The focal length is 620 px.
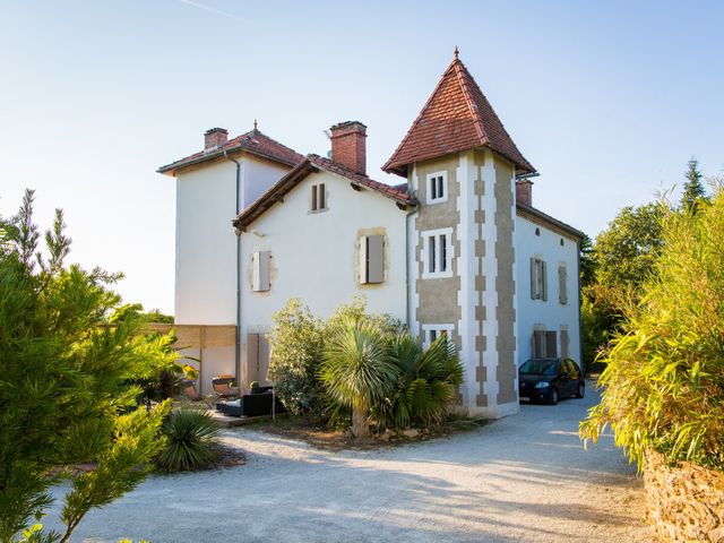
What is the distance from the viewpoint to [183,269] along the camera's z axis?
2280 cm

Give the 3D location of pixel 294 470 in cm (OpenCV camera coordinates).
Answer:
(-106, 313, 979)

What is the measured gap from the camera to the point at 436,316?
15.5 metres

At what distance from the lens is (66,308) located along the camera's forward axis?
2.66 m

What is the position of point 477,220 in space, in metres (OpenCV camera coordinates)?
(2.88, -1.28, 15.38)

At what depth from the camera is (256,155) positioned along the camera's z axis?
839 inches

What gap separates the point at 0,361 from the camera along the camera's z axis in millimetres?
2486

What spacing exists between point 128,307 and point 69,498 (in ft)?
2.92

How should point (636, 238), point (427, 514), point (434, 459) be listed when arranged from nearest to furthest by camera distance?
1. point (427, 514)
2. point (434, 459)
3. point (636, 238)

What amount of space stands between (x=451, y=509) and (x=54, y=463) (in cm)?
562

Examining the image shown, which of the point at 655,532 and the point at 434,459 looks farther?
the point at 434,459

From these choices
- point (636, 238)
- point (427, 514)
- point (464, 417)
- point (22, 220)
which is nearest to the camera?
point (22, 220)

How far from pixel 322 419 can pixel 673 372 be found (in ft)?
32.0

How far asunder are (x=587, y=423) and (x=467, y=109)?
1098 centimetres

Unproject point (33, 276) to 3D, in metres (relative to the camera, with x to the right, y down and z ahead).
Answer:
(-1.43, 0.02, 2.69)

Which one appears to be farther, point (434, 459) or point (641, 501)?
point (434, 459)

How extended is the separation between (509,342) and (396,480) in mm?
7614

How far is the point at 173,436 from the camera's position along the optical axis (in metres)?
9.93

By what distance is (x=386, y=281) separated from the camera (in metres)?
16.7

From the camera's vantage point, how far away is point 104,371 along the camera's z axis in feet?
9.16

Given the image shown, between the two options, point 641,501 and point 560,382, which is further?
point 560,382

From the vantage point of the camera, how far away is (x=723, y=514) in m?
5.13

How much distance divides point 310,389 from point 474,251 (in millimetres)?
5210
